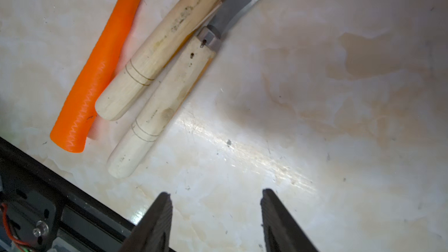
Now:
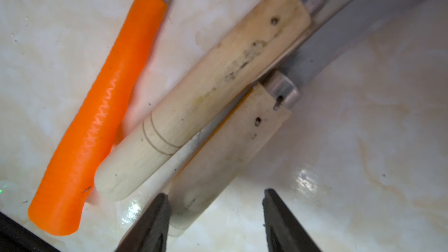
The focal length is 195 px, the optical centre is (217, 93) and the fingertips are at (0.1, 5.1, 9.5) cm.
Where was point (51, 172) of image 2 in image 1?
[67, 104]
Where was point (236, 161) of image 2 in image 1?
[181, 82]
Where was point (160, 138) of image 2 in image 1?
[135, 70]
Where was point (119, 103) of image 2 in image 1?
[112, 58]
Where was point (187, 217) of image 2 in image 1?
[153, 123]
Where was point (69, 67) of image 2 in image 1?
[80, 38]
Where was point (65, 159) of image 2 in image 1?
[77, 95]
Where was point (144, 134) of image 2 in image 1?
[126, 69]
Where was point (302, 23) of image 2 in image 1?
out of view
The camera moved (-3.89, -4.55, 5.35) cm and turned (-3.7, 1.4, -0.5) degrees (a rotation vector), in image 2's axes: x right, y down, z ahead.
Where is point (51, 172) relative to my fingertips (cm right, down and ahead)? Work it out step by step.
Same point in image 1: (67, 104)
Lens distortion: small
With the camera's turn undone = (67, 104) rotated by (3.7, -1.4, 0.5) degrees = (59, 90)
Parallax in y = 90 - 172 = -82 px
Pixels from centre = 90 - 93 = -3 px
Depth = (focal length * move down - pixels from centre * move ahead) / parallax = (195 * (-4.55) - (-3) * 5.35) / (-82) = (-887.25 - (-16.05)) / (-82) = -871.2 / (-82) = 10.6 cm
Right of the camera ~ -9.0 cm
Down from the camera ~ 4.1 cm
Offset = (right, down, depth) - fingertips = (-9.0, 4.1, 10.6) - (0.1, 5.1, 9.5) = (-9.1, -1.0, 1.1) cm
Between the fingers? no
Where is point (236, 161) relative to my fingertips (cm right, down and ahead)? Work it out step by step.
Same point in image 1: (181, 82)
Lens distortion: small
With the camera's turn undone = (181, 82) rotated by (3.7, -1.4, 0.5) degrees = (176, 69)
Parallax in y = 69 - 161 = -92 px
Pixels from centre = 69 - 93 = -24 px
Depth = (focal length * move down - pixels from centre * move ahead) / parallax = (195 * (-4.55) - (-24) * 5.35) / (-92) = (-887.25 - (-128.4)) / (-92) = -758.85 / (-92) = 8.2 cm
Right of the camera ~ 0.8 cm
Down from the camera ~ 2.7 cm
Offset = (right, down, depth) - fingertips = (0.8, 2.7, 8.2) - (0.1, 5.1, 9.5) = (0.7, -2.4, -1.3) cm
Between the fingers? no
